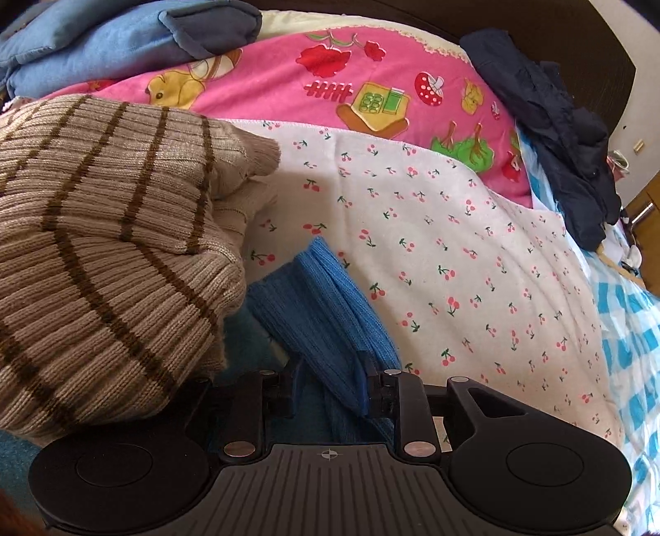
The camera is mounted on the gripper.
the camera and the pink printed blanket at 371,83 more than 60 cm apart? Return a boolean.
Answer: false
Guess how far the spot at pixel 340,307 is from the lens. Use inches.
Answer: Estimated at 6.8 in.
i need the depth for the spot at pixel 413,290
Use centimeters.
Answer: About 23.0 cm.
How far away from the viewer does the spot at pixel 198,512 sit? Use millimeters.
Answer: About 38 mm from the camera.
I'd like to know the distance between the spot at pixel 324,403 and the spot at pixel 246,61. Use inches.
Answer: Best guess: 12.9 in.
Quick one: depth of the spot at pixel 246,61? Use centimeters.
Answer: Depth: 25.6 cm.
